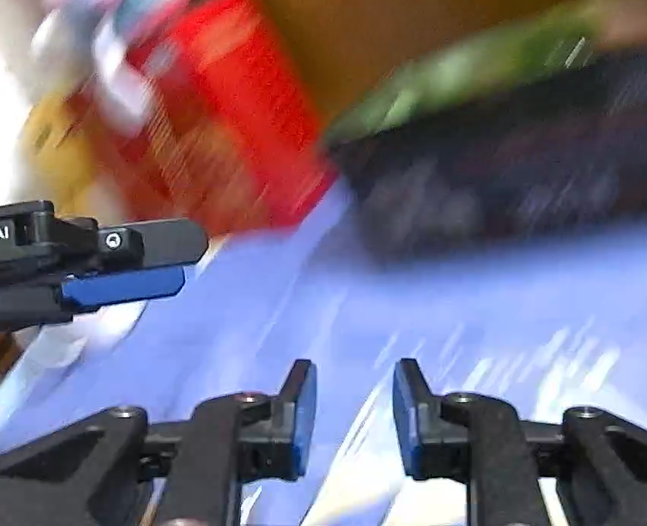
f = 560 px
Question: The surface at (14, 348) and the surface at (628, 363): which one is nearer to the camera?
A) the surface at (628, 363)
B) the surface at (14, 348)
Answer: A

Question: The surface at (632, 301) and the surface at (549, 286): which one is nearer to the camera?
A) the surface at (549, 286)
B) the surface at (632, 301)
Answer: B

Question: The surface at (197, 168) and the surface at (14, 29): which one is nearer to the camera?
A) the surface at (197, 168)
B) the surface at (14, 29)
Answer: A

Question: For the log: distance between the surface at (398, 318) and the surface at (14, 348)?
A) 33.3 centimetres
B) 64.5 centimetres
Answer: B

